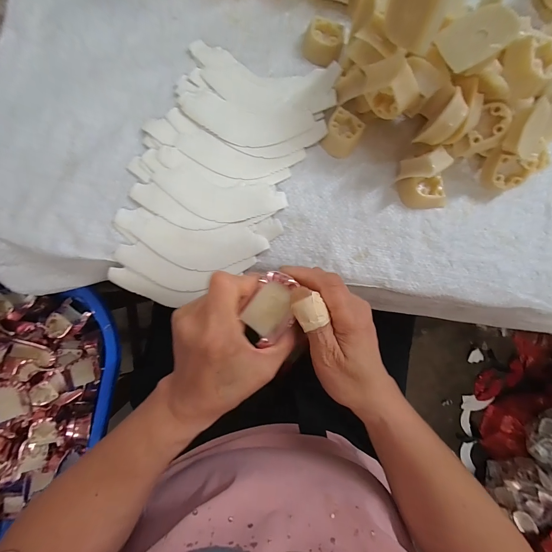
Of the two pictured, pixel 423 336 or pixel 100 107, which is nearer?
pixel 100 107

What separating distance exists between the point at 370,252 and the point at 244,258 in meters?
0.120

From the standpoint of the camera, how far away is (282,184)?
10.53 inches

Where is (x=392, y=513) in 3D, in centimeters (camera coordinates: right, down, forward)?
(10.3, 21.0, 25.1)

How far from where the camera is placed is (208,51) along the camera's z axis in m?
0.271

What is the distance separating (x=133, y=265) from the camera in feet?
0.821

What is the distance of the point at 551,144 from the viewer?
29.8 centimetres

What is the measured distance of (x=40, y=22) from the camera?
0.257m

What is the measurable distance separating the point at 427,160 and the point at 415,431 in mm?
224

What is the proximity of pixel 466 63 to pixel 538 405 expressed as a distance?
3.925 feet

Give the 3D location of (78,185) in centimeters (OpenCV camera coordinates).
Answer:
(-17.2, -7.9, 24.7)

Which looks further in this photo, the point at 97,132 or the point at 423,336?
the point at 423,336

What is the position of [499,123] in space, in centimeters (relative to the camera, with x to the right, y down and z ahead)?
(18.8, -12.8, 23.8)

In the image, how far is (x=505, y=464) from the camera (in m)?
0.891

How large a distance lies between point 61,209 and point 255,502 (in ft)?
0.947

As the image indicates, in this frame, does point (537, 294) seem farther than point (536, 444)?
No

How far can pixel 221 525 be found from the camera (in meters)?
0.202

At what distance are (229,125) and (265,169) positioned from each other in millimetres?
52

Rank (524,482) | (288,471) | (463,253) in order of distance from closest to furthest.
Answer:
(288,471)
(463,253)
(524,482)

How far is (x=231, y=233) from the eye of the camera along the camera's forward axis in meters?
0.252

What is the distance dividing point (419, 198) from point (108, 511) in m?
0.352

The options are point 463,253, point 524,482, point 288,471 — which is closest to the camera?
point 288,471

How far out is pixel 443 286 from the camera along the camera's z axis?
0.902ft
